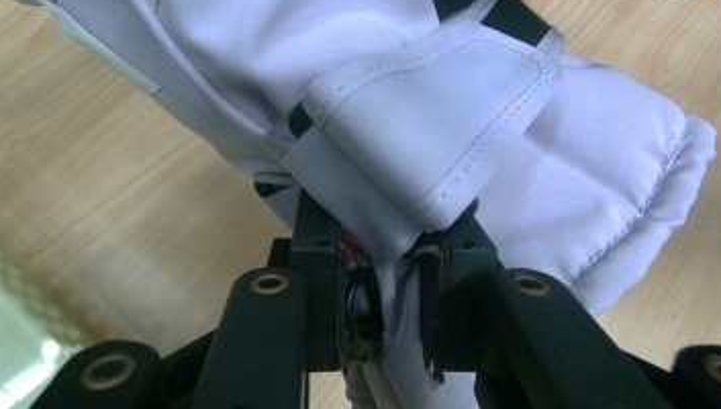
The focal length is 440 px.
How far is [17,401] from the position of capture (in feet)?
0.69

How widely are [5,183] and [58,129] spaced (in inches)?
1.67

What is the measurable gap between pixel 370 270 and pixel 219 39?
0.06 metres

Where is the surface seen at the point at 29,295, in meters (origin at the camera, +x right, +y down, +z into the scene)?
(-0.167, 0.046, 0.212)

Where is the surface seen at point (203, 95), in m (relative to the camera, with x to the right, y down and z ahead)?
(-0.034, -0.024, 0.094)

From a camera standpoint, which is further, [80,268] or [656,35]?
[656,35]

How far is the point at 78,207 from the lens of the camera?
24.4 cm

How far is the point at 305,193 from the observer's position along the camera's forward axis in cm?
9.8

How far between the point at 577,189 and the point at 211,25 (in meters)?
0.10

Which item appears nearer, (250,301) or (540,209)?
(250,301)

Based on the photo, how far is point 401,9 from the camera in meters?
0.10

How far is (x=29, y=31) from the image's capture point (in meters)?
0.28

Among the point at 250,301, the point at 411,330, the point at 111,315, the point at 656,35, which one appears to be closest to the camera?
the point at 250,301

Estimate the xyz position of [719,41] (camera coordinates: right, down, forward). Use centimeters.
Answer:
(27.7, -12.6, 35.8)

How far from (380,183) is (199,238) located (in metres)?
0.20

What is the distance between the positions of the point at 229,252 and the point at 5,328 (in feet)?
0.39

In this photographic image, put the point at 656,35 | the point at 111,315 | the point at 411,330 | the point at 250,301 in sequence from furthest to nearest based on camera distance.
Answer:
the point at 656,35 > the point at 111,315 > the point at 411,330 > the point at 250,301

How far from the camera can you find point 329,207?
0.290 feet

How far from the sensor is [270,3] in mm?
97

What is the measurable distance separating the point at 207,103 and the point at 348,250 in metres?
0.04

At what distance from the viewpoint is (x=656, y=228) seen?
0.11m

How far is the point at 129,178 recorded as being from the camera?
0.26m
